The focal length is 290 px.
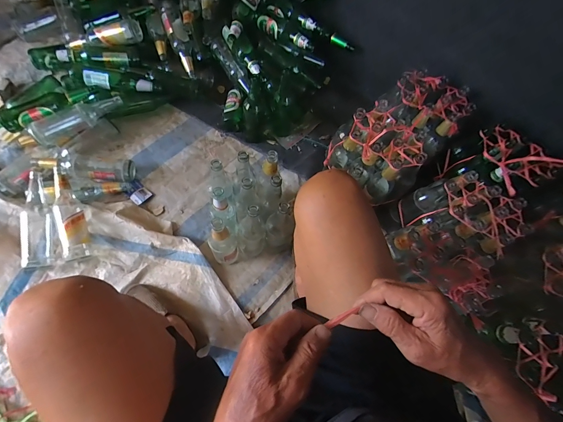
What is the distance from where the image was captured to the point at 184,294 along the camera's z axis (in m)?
0.820

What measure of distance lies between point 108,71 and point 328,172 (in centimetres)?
95.8

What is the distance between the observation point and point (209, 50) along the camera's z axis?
112.0 centimetres

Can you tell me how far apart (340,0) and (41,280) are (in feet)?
4.271

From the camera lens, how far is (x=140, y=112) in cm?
108.1

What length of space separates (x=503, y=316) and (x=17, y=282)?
128.9cm

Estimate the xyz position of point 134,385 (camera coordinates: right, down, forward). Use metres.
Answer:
(-0.161, 0.192, 0.321)

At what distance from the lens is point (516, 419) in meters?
0.293

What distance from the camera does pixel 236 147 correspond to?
1060mm

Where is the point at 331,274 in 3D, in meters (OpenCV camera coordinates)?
(0.068, 0.087, 0.399)

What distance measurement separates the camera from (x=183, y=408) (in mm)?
361

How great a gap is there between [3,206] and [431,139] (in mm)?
1312

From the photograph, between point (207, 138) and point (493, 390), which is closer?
point (493, 390)

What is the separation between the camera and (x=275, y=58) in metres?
1.088

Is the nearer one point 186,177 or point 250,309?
point 250,309

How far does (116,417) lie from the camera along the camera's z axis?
303 millimetres

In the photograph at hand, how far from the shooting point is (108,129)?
0.992 meters

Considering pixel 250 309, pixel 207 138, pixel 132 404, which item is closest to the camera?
pixel 132 404

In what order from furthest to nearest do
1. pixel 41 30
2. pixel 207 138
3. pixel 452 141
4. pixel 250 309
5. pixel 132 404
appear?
pixel 41 30, pixel 207 138, pixel 452 141, pixel 250 309, pixel 132 404

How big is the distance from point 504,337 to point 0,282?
1.249 m

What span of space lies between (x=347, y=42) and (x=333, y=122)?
29.0 cm

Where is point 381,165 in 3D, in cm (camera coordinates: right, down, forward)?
(29.9, -13.6, 86.8)

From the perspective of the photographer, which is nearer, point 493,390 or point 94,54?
point 493,390
